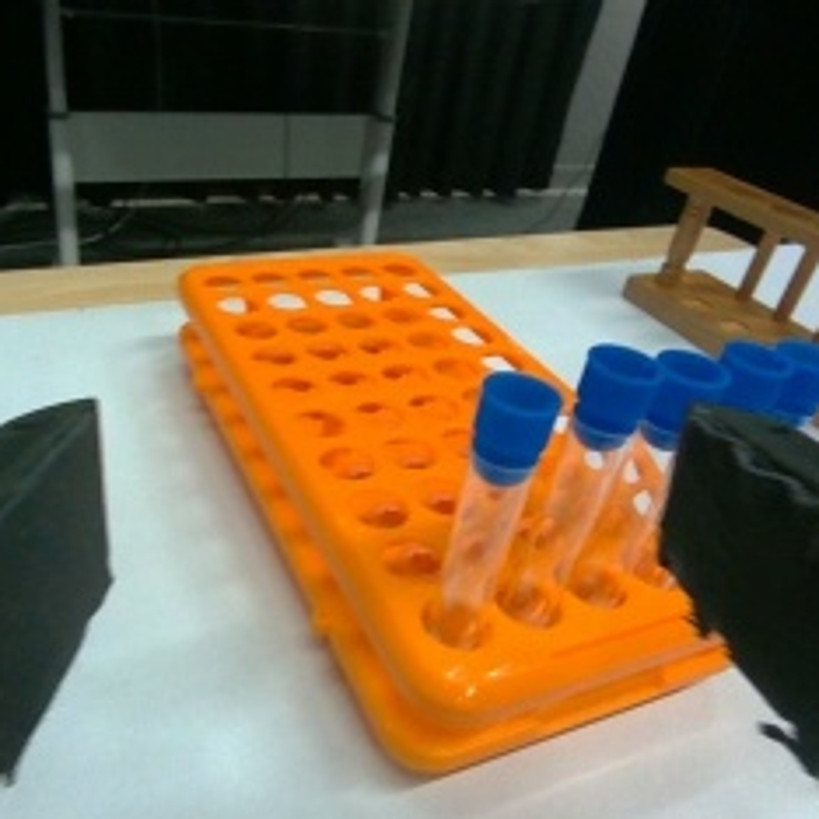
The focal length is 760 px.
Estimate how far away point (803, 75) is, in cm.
114.4
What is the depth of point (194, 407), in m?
0.344
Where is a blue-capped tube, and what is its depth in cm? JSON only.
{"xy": [621, 376], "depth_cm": 15.7}
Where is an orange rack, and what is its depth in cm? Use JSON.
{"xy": [344, 351], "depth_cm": 30.5}
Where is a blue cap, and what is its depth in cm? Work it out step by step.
Position in the image: (519, 411)
Endpoints: (490, 477), (530, 376)
Size in pixels = √((530 - 490)² + (477 - 376)²) = 109 px
True size ≈ 2.3 cm
Depth = focal length · true size / size in pixels = 760 · 2.3 / 109 = 16.0 cm
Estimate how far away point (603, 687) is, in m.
0.209
